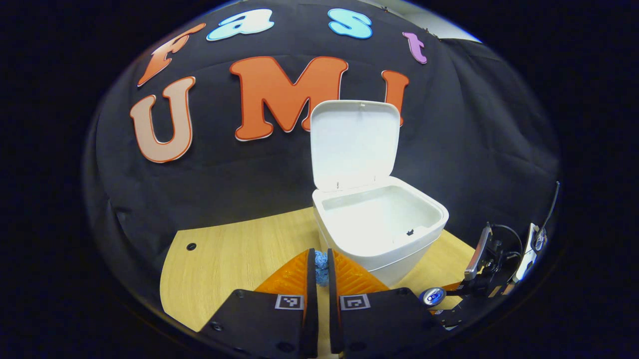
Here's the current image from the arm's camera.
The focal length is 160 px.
Where along the depth axis is the wooden desktop near <224, 254>, counting from the camera? In metres, please. A rough figure will do. Reply in plain English. The wooden desktop near <224, 254> has a depth from the camera of 0.43 meters.
How far is the spot at pixel <360, 87> from where the picture was taken? In metres, please. A rough figure will do. Reply in plain English. The spot at pixel <360, 87> appears at a camera distance of 0.46 meters.
Checking: how far is the small blue crumpled paper near <321, 263> from the wooden desktop near <224, 254>? In metres, please. A rough figure will do. Reply in plain English. The wooden desktop near <224, 254> lies at a distance from the small blue crumpled paper near <321, 263> of about 0.50 meters.
What's the distance to the spot at pixel <263, 220> from the camera position? In metres, please. A rough figure will do. Reply in plain English. The distance between the lens and the spot at pixel <263, 220> is 0.63 meters.
Distance from the spot at pixel <221, 114> to the spot at pixel <360, 87>? In metres, please. A rough figure will do. Reply in plain English. The real-world distance between the spot at pixel <360, 87> and the spot at pixel <221, 114> is approximately 0.47 meters.
